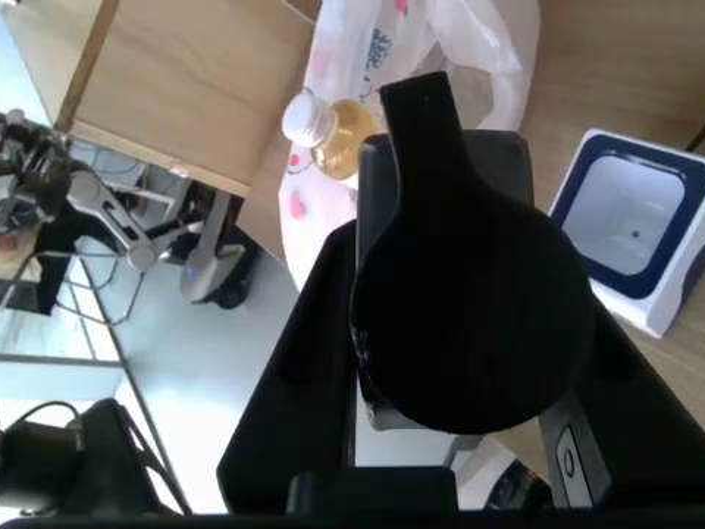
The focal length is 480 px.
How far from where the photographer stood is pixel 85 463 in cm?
52.4

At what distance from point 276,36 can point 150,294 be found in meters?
2.370

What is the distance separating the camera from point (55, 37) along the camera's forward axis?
2.509 feet

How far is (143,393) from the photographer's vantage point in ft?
8.375

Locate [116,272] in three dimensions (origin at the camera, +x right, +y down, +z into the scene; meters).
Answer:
(-1.506, 0.052, 3.204)

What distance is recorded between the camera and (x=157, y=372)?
8.175ft

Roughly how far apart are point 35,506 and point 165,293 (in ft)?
7.446

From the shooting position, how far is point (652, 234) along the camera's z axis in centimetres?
27.2

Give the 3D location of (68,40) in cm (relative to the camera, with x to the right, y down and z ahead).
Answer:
(-38.6, -30.6, 68.1)

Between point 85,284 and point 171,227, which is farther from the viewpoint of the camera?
point 85,284

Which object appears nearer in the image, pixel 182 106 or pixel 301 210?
pixel 301 210

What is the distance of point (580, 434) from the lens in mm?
74

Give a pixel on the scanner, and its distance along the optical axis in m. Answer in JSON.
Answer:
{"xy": [635, 221], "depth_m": 0.281}

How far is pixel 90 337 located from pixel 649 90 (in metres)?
3.225

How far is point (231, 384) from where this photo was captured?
199.8 cm

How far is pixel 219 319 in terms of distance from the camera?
85.87 inches

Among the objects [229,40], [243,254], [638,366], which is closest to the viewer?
[638,366]

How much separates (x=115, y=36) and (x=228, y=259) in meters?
1.302
